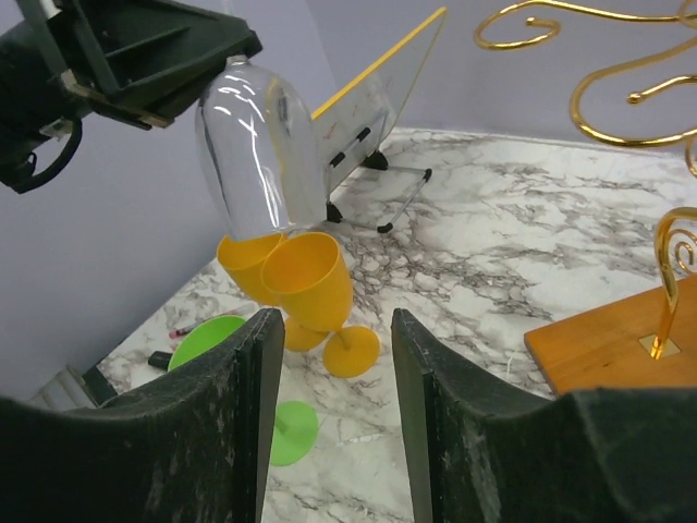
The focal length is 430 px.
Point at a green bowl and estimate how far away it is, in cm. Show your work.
Pixel: (216, 329)
Opposite edges: (172, 356), (239, 316)
Apparent size = sqrt((239 - 172)**2 + (356 - 316)**2) = 78 px
Physical size ~ 6.9 cm
Depth = focal length * physical size / apparent size = 430 * 6.9 / 78 = 38.0 cm
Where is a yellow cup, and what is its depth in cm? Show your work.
Pixel: (303, 272)
Opposite edges: (284, 242), (344, 321)
Apparent size = sqrt((344 - 284)**2 + (321 - 242)**2) = 99 px
Physical size ~ 10.4 cm
Depth = focal length * physical size / apparent size = 430 * 10.4 / 99 = 45.2 cm
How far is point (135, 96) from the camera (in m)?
0.236
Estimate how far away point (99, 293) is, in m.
0.684
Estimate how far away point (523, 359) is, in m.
0.455
